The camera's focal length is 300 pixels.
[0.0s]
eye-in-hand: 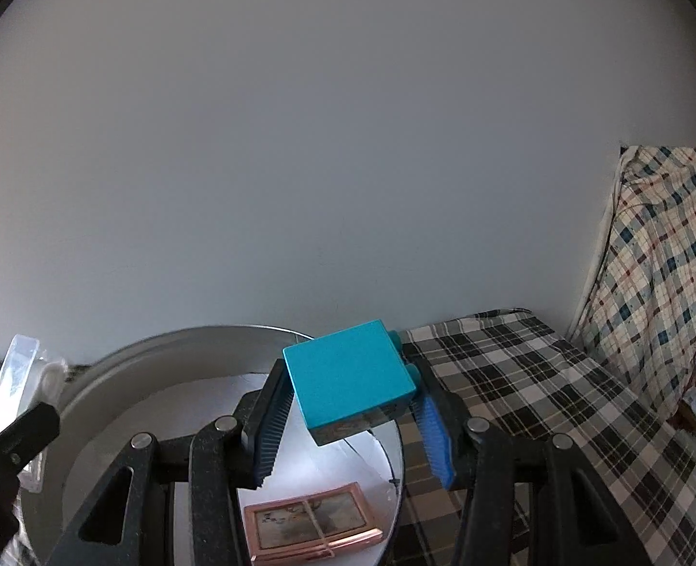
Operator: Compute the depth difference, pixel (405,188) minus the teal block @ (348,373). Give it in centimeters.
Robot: 19.1
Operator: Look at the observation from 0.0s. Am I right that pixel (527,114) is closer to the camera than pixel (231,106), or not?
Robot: Nope.
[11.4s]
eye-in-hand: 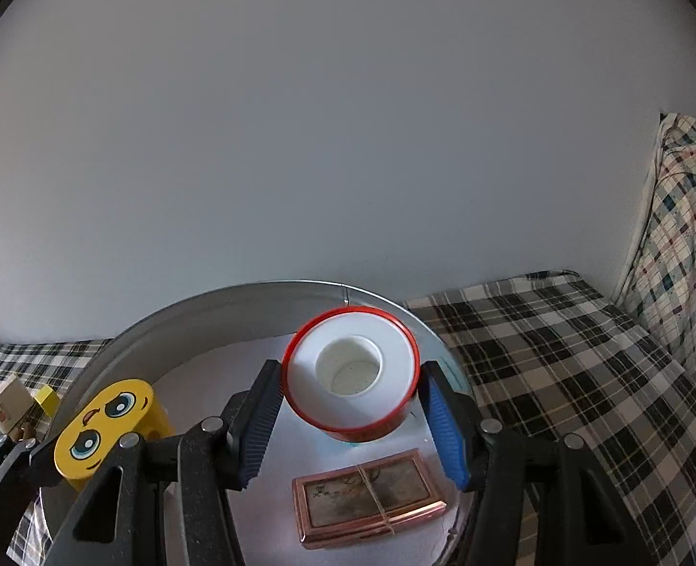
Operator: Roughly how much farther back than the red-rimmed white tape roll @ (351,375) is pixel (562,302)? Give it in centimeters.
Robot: 17.4
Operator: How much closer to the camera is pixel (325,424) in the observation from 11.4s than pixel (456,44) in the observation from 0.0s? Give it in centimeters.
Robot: 14.1
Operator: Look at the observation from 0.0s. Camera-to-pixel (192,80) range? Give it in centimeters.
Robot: 20.4
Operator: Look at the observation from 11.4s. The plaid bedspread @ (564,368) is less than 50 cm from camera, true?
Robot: Yep.
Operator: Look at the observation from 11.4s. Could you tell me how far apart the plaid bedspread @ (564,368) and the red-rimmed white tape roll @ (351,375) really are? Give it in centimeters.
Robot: 20.7
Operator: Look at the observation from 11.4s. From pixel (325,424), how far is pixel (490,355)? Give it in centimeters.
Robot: 19.1
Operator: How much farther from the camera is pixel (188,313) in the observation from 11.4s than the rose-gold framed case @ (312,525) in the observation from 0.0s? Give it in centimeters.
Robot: 10.7
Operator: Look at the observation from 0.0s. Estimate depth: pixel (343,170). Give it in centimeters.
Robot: 27.0
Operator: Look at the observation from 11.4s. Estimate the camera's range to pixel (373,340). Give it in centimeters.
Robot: 11.0
